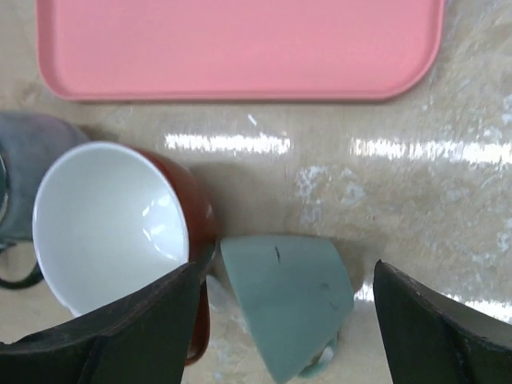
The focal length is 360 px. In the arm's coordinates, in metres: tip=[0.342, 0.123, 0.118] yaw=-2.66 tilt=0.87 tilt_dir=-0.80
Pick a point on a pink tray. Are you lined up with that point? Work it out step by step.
Pink tray: at (103, 50)
Where the gripper would land, going straight down: (321, 251)
Error right in the image ≈ -0.184 m
Error up in the image ≈ 0.151 m
Image right, in the arm's axes = (cos(yaw), sin(yaw)) = (cos(-2.66), sin(-2.66)) = (-0.886, -0.463)
Image up, in the arm's axes = (-sin(yaw), cos(yaw)) = (0.463, -0.886)
Move = error right · image right + error up · image up = -0.184 · (-0.886, -0.463) + 0.151 · (0.463, -0.886) = (0.233, -0.049) m
Target = tip + move = (0.342, 0.123) + (0.233, -0.049) = (0.575, 0.074) m
Length of the move = √(0.233² + (-0.049)²) = 0.238 m
Lined up (within 0.02 m)? 0.238 ≥ 0.02, so no
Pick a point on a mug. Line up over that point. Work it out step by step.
Mug: at (26, 142)
Where the gripper would land, going straight down: (321, 251)
Error right in the image ≈ -0.184 m
Error up in the image ≈ 0.068 m
Image right, in the arm's axes = (cos(yaw), sin(yaw)) = (cos(-2.66), sin(-2.66)) = (-0.886, -0.463)
Image up, in the arm's axes = (-sin(yaw), cos(yaw)) = (0.463, -0.886)
Move = error right · image right + error up · image up = -0.184 · (-0.886, -0.463) + 0.068 · (0.463, -0.886) = (0.195, 0.025) m
Target = tip + move = (0.342, 0.123) + (0.195, 0.025) = (0.537, 0.148) m
Length of the move = √(0.195² + 0.025²) = 0.197 m
Lined up to begin with (within 0.02 m)? 0.197 ≥ 0.02, so no
